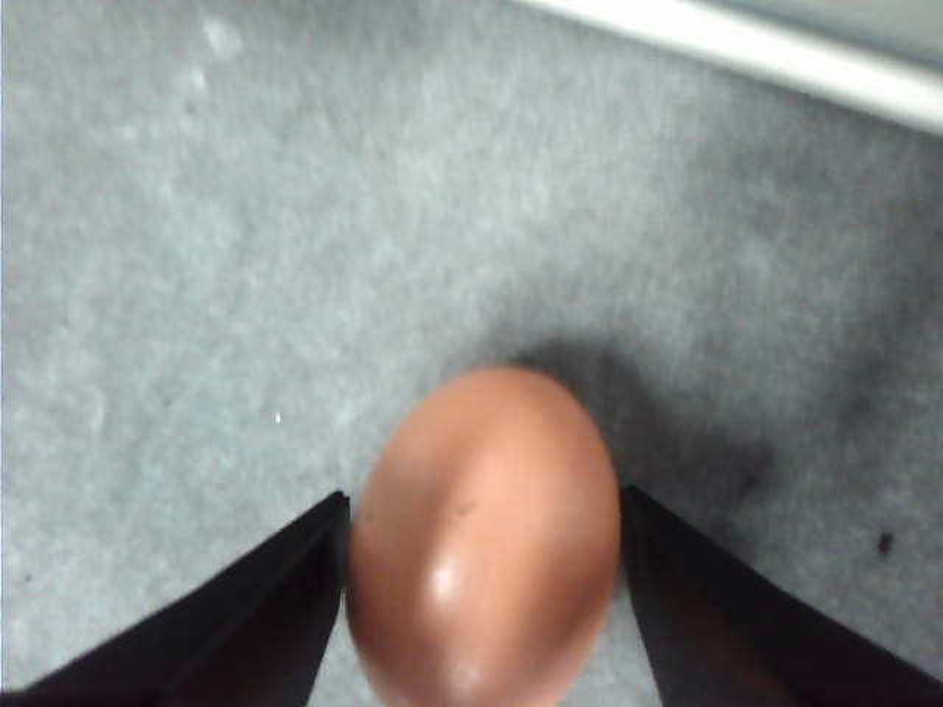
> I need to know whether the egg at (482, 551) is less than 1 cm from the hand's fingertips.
nope
